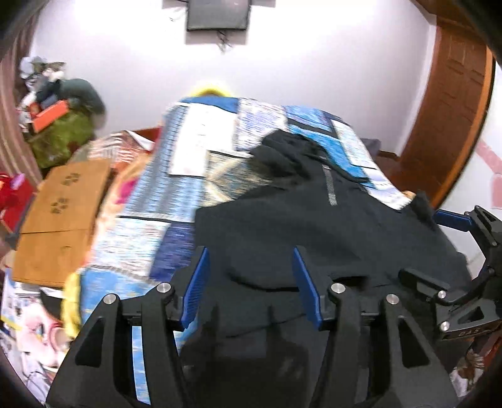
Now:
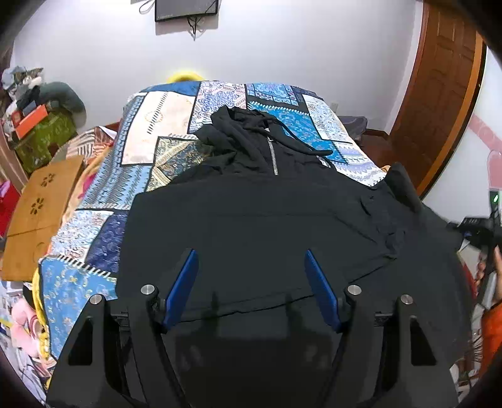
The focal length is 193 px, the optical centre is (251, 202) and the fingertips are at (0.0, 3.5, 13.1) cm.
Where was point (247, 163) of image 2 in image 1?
[310, 187]
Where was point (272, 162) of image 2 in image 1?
[331, 188]
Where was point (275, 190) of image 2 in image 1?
[335, 214]
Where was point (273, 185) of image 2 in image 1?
[332, 208]
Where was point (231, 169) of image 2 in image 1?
[296, 192]
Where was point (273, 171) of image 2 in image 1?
[333, 196]
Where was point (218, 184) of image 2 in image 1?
[287, 205]
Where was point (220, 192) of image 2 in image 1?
[290, 212]
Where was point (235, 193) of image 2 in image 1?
[303, 214]
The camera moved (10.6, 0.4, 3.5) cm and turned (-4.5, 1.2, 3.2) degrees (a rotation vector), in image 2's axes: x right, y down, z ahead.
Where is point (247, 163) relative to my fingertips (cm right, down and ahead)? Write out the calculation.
Same point in image 1: (310, 187)
Lens distortion: small
With the camera's turn undone = (310, 187) rotated by (4.5, -1.2, -3.2) degrees = (305, 169)
Parallax in x = 305 − 247 = 58 px
Pixels from centre = 305 − 251 = 54 px
Depth = (focal length × move right − pixels from centre × move ahead) ÷ parallax = (193 × 10.6 − 54 × 3.5) ÷ 58 = (2045.8 − 189) ÷ 58 = 1856.8 ÷ 58 = 32.0 cm
Right of the camera = (x − centre x) × depth ÷ focal length = (247 − 251) × 32.0 ÷ 193 = -0.7 cm
Down from the camera = (y − centre y) × depth ÷ focal length = (163 − 202) × 32.0 ÷ 193 = -6.5 cm
From the fingertips = (right, down, depth) − fingertips = (-0.7, -6.5, 32.0) − (0.0, 3.5, 13.1) = (-0.7, -10.0, 18.9) cm
Would the fingertips close on that exact spot? no
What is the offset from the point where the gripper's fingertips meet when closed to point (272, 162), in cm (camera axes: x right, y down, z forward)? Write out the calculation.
Same point in image 1: (331, 188)
Lens distortion: small
With the camera's turn undone = (331, 188) rotated by (4.5, -1.2, -3.2) degrees = (326, 168)
Parallax in x = 326 − 272 = 54 px
Pixels from centre = 326 − 251 = 75 px
Depth = (focal length × move right − pixels from centre × move ahead) ÷ parallax = (193 × 10.6 − 75 × 3.5) ÷ 54 = (2045.8 − 262.5) ÷ 54 = 1783.3 ÷ 54 = 33.0 cm
Right of the camera = (x − centre x) × depth ÷ focal length = (272 − 251) × 33.0 ÷ 193 = 3.6 cm
Down from the camera = (y − centre y) × depth ÷ focal length = (162 − 202) × 33.0 ÷ 193 = -6.8 cm
From the fingertips = (right, down, depth) − fingertips = (3.6, -6.8, 33.0) − (0.0, 3.5, 13.1) = (3.6, -10.3, 19.9) cm
Would the fingertips close on that exact spot? no
